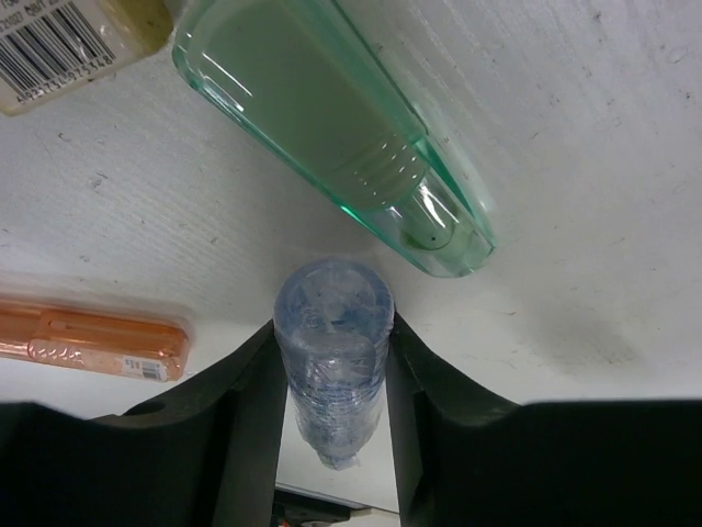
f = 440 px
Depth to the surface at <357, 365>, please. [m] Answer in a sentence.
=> Looking through the camera, the surface at <357, 365> is about 0.127 meters away.
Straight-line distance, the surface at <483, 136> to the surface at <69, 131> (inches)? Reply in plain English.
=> Straight-line distance, the surface at <483, 136> to the surface at <69, 131>: 3.5 inches.
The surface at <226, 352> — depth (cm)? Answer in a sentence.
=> The distance between the lens and the surface at <226, 352> is 17.0 centimeters.
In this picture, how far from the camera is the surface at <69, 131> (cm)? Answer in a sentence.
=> From where the picture was taken, the surface at <69, 131> is about 9.2 centimeters away.
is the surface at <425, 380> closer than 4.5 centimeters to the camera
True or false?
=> false
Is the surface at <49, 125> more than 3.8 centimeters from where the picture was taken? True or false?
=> true
